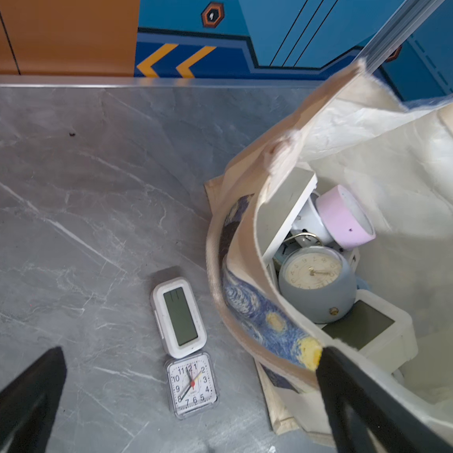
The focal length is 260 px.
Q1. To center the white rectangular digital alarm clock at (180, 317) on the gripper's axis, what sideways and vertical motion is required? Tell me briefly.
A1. Shift 1.9 centimetres to the left and 18.2 centimetres down.

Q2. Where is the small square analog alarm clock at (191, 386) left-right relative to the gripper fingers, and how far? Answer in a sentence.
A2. Compared with the fingertips, the small square analog alarm clock at (191, 386) sits off to the side by 0.3 centimetres to the left.

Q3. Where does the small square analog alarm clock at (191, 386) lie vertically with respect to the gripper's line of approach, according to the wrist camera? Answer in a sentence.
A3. On the wrist cam picture, the small square analog alarm clock at (191, 386) is away from where the fingers aim, vertically, by 23.4 centimetres down.

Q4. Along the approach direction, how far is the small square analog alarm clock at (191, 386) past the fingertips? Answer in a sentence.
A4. In the pointing direction, the distance still to close between the jaws and the small square analog alarm clock at (191, 386) is 13.5 centimetres.

